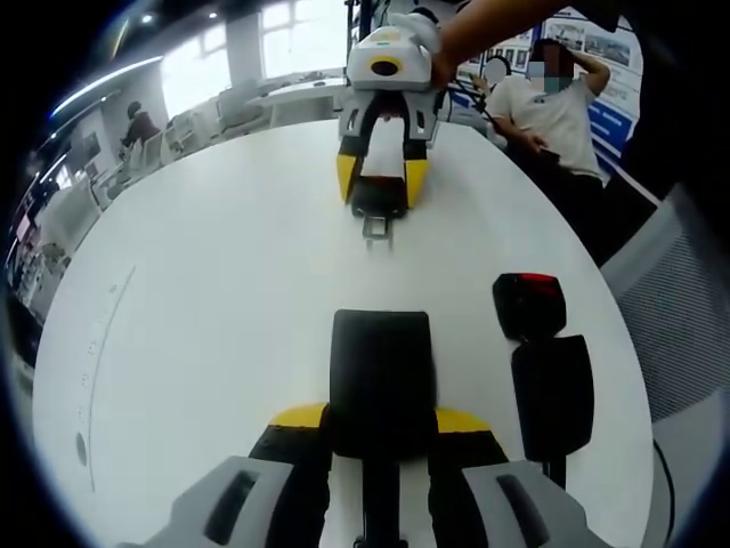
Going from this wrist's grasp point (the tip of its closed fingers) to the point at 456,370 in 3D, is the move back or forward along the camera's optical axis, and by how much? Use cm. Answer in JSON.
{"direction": "forward", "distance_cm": 2.2}

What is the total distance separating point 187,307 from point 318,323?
0.122 m

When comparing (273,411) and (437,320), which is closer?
(273,411)

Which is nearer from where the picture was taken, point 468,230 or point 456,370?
point 456,370

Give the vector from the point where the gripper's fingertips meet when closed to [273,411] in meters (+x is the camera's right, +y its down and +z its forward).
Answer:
(-0.062, 0.009, 0.006)

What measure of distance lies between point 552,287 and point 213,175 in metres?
0.485

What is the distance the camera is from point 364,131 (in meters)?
0.209

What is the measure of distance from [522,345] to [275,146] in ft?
1.562

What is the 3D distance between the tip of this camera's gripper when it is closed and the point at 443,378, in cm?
4.4

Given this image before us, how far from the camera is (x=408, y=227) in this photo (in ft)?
0.701

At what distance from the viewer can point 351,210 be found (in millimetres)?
215

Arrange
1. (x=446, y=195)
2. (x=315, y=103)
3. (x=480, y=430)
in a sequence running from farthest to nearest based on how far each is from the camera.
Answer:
1. (x=315, y=103)
2. (x=446, y=195)
3. (x=480, y=430)

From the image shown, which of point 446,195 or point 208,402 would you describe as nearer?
point 208,402

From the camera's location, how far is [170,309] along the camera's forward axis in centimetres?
15.9

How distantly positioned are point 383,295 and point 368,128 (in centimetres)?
18.0

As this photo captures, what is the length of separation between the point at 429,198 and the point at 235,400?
256 mm

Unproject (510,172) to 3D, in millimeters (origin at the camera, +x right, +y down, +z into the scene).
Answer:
(219, -198, 309)

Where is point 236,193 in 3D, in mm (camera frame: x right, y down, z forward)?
(-181, -135, 263)

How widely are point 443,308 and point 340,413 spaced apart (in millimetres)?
101

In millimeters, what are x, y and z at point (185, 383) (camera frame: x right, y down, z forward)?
(-134, 62, 125)

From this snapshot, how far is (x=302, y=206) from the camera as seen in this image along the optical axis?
236 mm

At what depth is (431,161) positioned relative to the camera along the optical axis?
307mm

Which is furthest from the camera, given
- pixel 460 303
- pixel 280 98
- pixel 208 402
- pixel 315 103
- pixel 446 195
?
pixel 315 103

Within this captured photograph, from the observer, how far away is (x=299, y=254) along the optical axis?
0.636 ft

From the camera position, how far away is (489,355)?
0.143 meters

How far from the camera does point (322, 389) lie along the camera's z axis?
13.1 centimetres

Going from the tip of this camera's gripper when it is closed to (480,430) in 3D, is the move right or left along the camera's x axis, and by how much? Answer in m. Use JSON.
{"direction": "right", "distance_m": 0.039}
